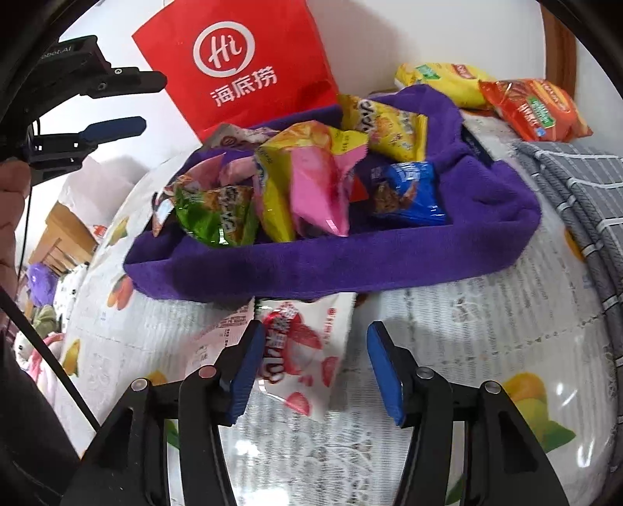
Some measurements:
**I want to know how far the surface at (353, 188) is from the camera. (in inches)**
6.5 inches

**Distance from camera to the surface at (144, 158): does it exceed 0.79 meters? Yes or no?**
no

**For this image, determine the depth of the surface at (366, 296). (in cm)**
13.7 centimeters

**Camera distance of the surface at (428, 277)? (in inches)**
4.9 inches

